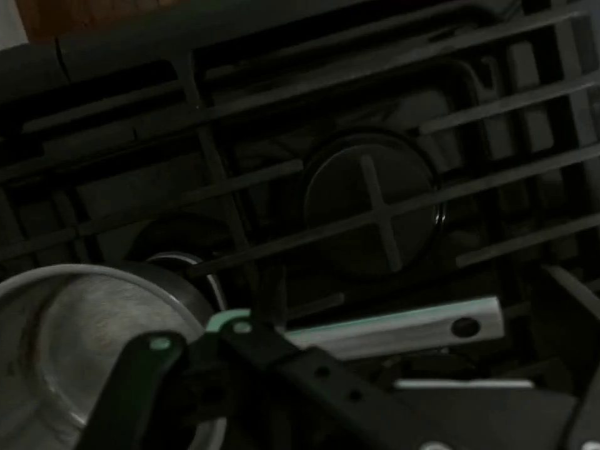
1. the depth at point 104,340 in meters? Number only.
0.330
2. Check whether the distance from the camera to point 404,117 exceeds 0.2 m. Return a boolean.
true
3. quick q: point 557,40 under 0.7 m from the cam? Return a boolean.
true
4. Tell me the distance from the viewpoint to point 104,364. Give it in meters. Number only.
0.332
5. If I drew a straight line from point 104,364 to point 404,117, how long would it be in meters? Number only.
0.293
